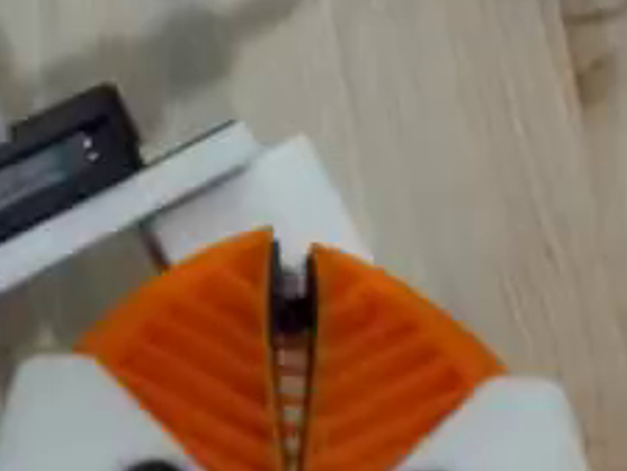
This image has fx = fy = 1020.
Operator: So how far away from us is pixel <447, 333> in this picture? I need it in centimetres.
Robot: 17.5 cm from the camera.
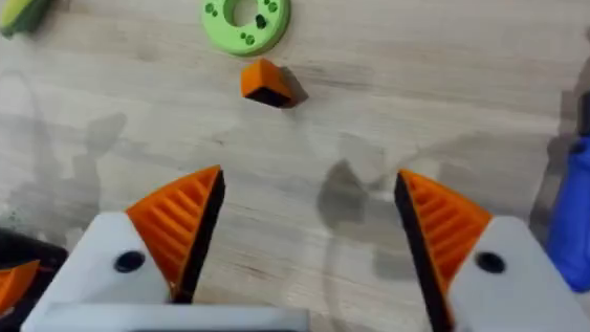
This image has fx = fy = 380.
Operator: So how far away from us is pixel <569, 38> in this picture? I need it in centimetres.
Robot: 31.0 cm from the camera.
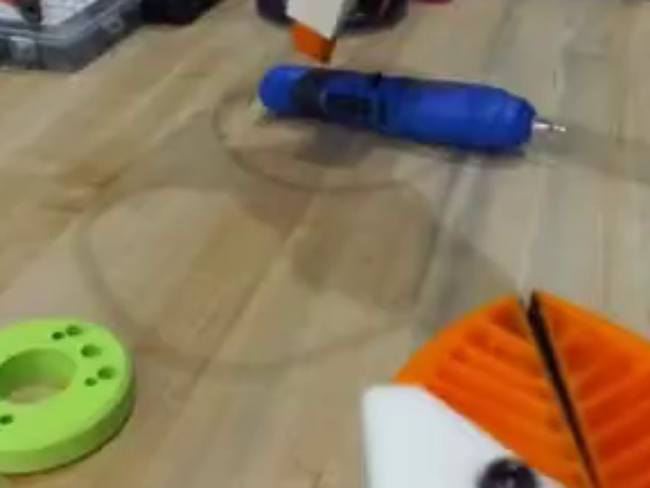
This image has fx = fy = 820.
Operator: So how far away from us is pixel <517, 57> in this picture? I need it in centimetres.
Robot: 74.7 cm from the camera.
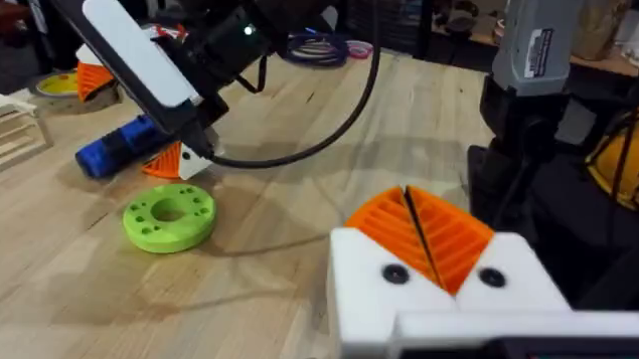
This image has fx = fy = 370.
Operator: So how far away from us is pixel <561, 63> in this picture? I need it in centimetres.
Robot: 36.7 cm from the camera.
